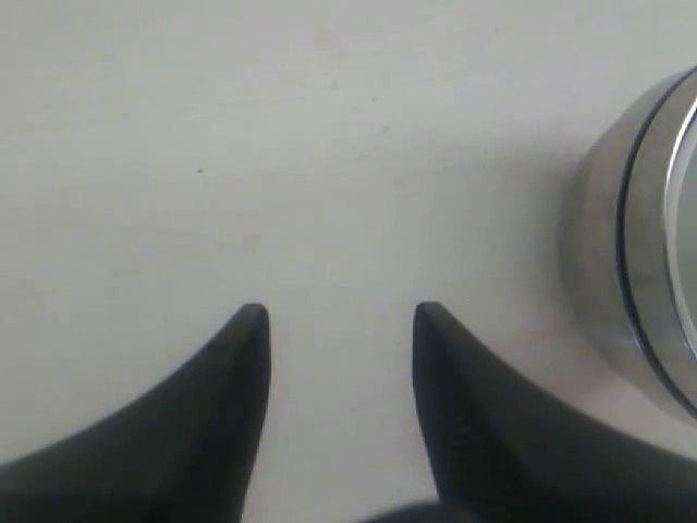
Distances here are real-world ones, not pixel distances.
spatial distance pixel [665, 56] to pixel [457, 387] - 25.4 centimetres
viewer distance to pixel [541, 180] - 24.7 centimetres
nearest pick (pixel [647, 327], pixel [610, 415]) - Pixel [647, 327]
deeper of pixel [124, 300] and pixel [665, 56] - Pixel [665, 56]
pixel [399, 489] z distance from camera - 21.5 centimetres
